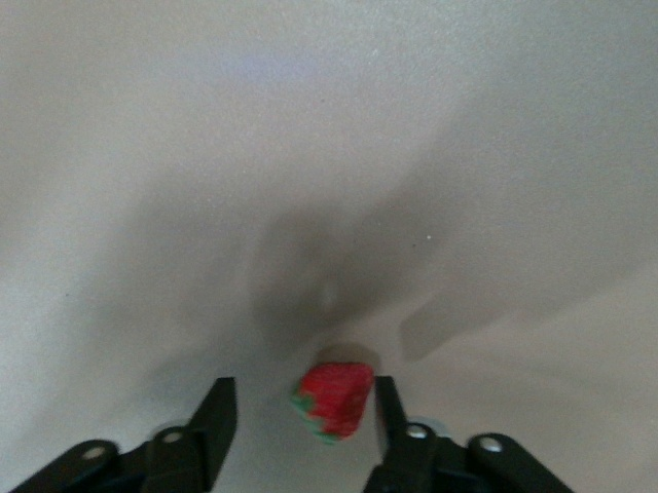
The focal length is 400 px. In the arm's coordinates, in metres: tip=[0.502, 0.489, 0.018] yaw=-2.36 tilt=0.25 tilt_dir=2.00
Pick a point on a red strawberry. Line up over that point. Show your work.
Red strawberry: pixel (330, 395)
Where the gripper would land: (306, 388)
Error right in the picture ≈ 0.011 m
Error up in the picture ≈ -0.001 m
Picture right, in the arm's axes = (cos(yaw), sin(yaw)) = (cos(-2.36), sin(-2.36)) = (-0.710, -0.704)
Picture up, in the arm's axes = (-sin(yaw), cos(yaw)) = (0.704, -0.710)
Move = error right · picture right + error up · picture up = 0.011 · (-0.710, -0.704) + (-0.001) · (0.704, -0.710) = (-0.009, -0.007) m
Target = tip + move = (0.502, 0.489) + (-0.009, -0.007) = (0.493, 0.482) m
Distance to move = √((-0.009)² + (-0.007)²) = 0.011 m
Lined up before moving (within 0.02 m)? 0.011 < 0.02, so yes
